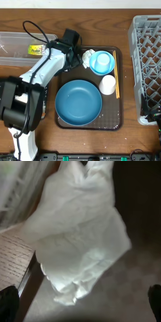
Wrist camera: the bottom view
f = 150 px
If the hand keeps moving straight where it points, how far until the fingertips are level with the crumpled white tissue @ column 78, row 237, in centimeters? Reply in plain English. The approach depth from the fingertips to the crumpled white tissue @ column 78, row 237 is about 1.8 centimeters.
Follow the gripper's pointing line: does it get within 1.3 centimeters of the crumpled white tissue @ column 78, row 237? no
